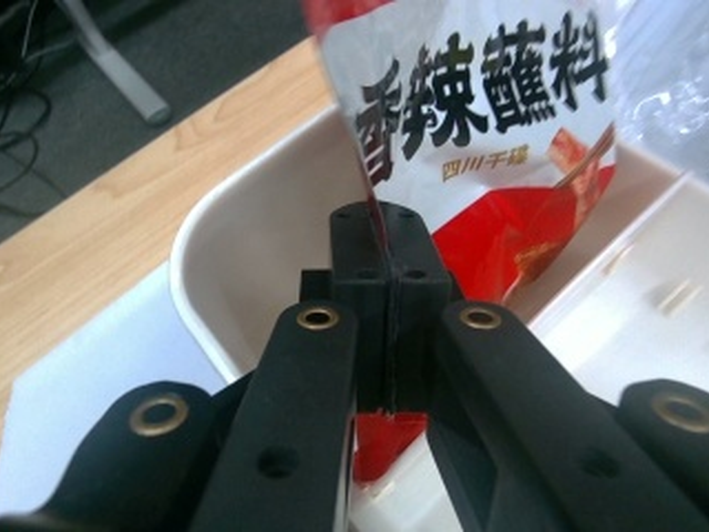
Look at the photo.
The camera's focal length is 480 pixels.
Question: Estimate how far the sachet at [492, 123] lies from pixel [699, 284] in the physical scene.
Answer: Approximately 13 cm.

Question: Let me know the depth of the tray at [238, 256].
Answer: Around 12 cm.

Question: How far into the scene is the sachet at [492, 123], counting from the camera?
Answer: Roughly 13 cm from the viewpoint.

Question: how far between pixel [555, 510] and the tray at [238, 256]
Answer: About 9 cm apart.

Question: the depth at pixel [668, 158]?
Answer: Its depth is about 23 cm.

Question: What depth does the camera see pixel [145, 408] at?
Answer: Estimated at 6 cm.

